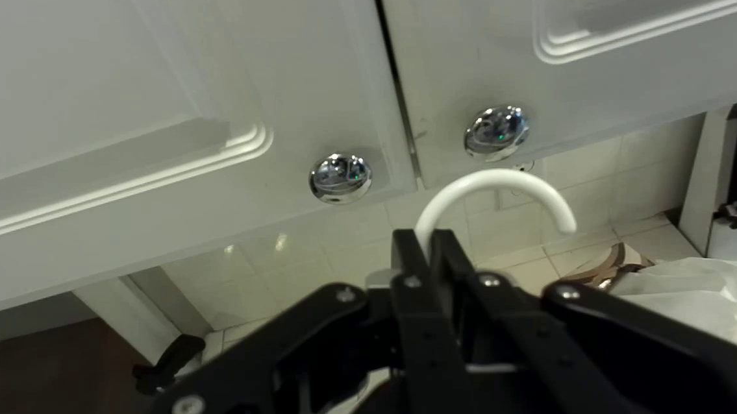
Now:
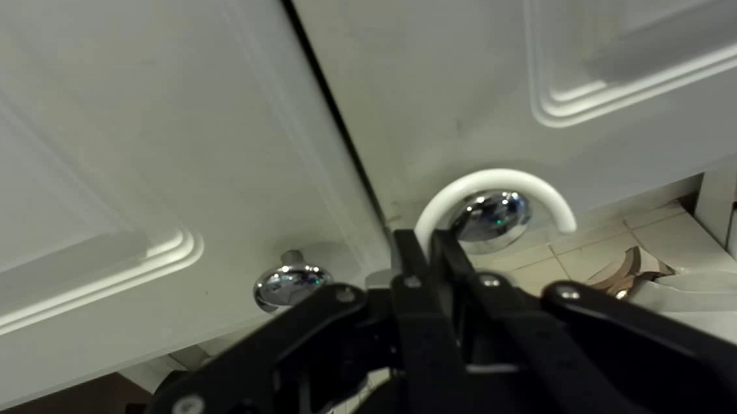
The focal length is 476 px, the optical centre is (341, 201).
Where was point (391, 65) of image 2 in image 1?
out of view
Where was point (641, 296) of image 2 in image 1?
[623, 284]
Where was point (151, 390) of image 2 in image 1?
[152, 361]
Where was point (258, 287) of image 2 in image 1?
[311, 174]
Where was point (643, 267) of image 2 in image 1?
[627, 260]
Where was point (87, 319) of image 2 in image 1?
[167, 200]
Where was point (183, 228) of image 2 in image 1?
[258, 123]
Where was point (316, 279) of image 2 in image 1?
[356, 173]
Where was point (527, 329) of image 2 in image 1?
on the gripper
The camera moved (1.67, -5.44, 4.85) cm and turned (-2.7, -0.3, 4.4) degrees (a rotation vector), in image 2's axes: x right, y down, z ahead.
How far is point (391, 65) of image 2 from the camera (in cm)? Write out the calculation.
Match in image 1: out of view, so can't triangulate
Depth: about 14.2 cm
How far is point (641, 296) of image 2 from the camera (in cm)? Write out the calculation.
Match in image 1: (623, 284)
Lens distortion: small
Corrected for the turn = (623, 284) rotated by (2.7, 0.3, -4.4) degrees = (629, 239)
Disparity in y = 239 - 296 = -57 px
Pixels from centre = 239 - 201 = 38 px
Depth = (focal length * move down - pixels from centre * move ahead) / disparity = (476 * (-5.44) - 38 * 4.85) / (-57) = (-2589.44 - 184.3) / (-57) = -2773.74 / (-57) = 48.7 cm
